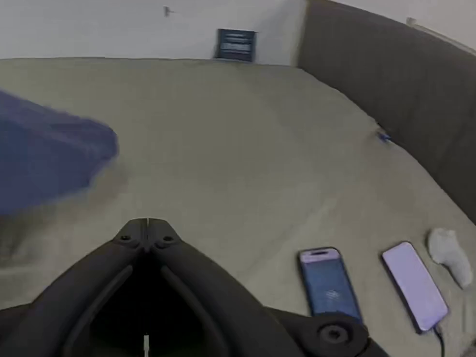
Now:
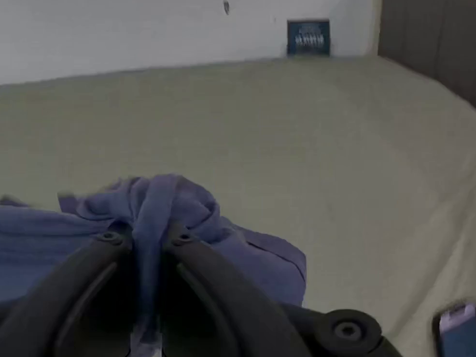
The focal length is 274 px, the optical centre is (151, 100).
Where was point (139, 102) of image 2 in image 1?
[83, 83]
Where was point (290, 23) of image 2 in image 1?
[221, 32]
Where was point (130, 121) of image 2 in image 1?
[74, 96]
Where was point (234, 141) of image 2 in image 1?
[154, 116]
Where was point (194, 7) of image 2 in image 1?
[139, 9]
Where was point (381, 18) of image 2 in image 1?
[302, 35]
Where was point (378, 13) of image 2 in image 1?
[301, 31]
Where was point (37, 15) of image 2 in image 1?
out of view
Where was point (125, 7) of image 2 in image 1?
[79, 1]
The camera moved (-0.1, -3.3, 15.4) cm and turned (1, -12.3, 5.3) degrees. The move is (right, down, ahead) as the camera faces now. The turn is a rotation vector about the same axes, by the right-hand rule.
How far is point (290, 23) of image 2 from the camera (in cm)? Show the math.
Same point in image 1: (221, 32)
Lens distortion: too large to triangulate
Depth ≈ 89.3 cm
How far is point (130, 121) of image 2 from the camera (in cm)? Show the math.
Same point in image 1: (74, 96)
Lens distortion: small
Corrected for the turn = (74, 96) rotated by (-1, 12.3, -5.3) degrees = (135, 105)
Shift in y = 105 - 121 = -16 px
Pixels from centre = 105 - 100 = 5 px
Depth = (focal length * move down - pixels from centre * move ahead) / shift = (274 * (-3.3) - 5 * 15.4) / (-16) = (-904.2 - 77) / (-16) = -981.2 / (-16) = 61.3 cm
